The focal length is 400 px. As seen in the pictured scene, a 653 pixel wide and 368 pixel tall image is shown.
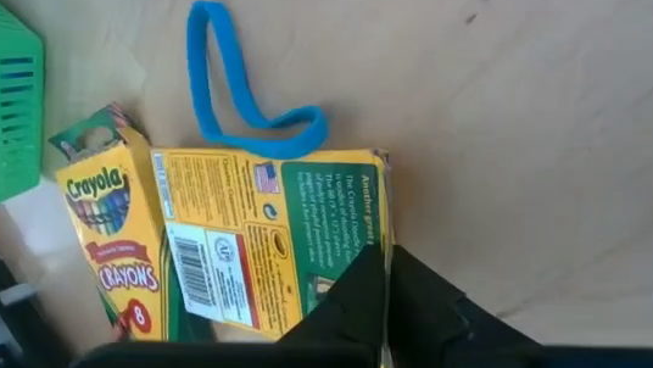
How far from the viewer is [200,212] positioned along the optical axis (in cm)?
14.4

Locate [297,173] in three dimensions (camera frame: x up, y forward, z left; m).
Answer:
(0.003, 0.116, 0.008)

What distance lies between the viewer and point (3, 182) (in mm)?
212

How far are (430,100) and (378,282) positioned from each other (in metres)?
0.051

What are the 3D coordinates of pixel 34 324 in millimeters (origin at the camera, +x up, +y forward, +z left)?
(-102, 288, 210)

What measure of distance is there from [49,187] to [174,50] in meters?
0.143

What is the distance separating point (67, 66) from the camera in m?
0.191

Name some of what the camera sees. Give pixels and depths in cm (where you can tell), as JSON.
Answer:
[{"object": "yellow crayon box", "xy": [269, 246], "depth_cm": 12.9}, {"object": "blue rubber band", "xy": [243, 94]}]

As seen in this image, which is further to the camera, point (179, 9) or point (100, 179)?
point (100, 179)

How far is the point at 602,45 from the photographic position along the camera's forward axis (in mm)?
81

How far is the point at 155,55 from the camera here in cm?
15.6

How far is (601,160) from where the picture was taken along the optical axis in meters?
0.085

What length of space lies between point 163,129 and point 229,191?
0.172 feet

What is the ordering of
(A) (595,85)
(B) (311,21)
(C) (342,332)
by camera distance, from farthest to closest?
(B) (311,21) → (A) (595,85) → (C) (342,332)

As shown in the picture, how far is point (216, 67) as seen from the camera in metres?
0.141

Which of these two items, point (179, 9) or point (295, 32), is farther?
point (179, 9)

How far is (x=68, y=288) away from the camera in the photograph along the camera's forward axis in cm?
25.8

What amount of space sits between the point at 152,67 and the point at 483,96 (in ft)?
0.414
